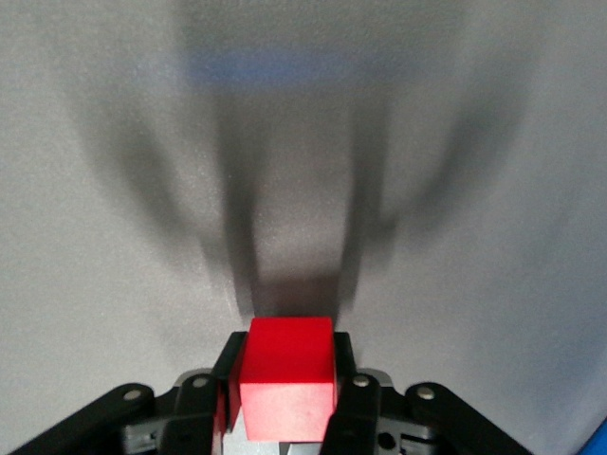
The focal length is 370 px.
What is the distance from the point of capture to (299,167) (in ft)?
0.41

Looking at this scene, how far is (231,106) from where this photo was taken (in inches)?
4.38

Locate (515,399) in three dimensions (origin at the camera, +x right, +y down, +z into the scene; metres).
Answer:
(0.141, 0.115, 0.244)

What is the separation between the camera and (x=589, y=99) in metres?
0.12

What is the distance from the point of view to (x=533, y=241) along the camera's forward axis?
0.16 meters

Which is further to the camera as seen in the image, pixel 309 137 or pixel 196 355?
pixel 196 355

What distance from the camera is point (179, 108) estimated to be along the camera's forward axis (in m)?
0.11

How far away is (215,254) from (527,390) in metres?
0.23

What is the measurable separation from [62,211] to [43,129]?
29 millimetres

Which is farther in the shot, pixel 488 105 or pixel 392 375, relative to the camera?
pixel 392 375

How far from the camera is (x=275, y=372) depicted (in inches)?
5.16

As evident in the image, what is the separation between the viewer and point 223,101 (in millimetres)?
110

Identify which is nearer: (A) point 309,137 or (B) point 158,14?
(B) point 158,14

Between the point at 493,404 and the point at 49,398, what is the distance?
26.3cm

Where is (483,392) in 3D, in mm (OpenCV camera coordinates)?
(114, 105, 234)

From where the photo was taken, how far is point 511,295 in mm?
181

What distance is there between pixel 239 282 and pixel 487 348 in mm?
147
